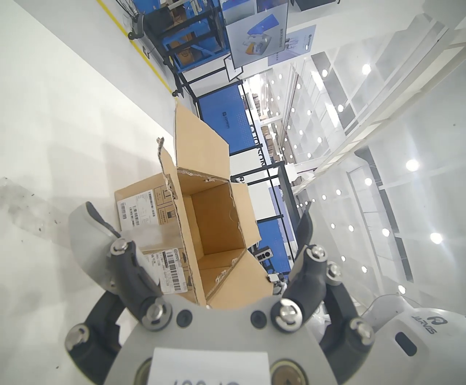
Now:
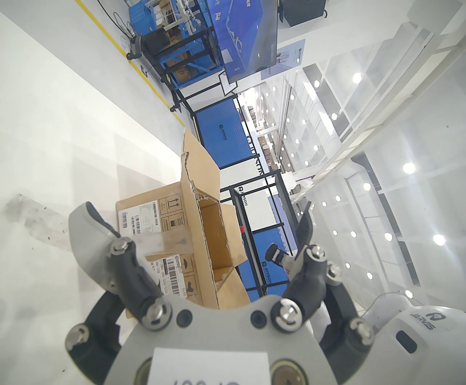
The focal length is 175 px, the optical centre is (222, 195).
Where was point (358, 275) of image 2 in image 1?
[353, 268]
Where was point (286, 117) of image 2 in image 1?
[291, 106]
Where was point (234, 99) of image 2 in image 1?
[239, 85]
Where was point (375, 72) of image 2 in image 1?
[385, 64]
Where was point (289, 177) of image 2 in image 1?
[291, 168]
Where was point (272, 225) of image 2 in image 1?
[272, 216]
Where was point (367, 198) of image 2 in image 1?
[368, 193]
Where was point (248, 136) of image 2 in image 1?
[251, 125]
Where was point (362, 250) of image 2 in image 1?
[358, 244]
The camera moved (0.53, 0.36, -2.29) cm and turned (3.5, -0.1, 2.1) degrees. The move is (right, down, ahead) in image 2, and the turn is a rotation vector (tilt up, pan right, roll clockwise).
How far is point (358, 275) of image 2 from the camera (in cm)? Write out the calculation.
In image 1: (353, 268)
Lens distortion: too large to triangulate
Depth by eye ≈ 509.0 cm
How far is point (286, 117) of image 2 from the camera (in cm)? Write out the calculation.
In image 1: (291, 106)
Lens distortion: small
Without the rotation = (291, 106) rotated by (-3.5, 0.1, -2.1) degrees = (286, 117)
Parallax in x = 286 - 286 = 0 px, too small to triangulate
Depth by eye ≈ 570.8 cm
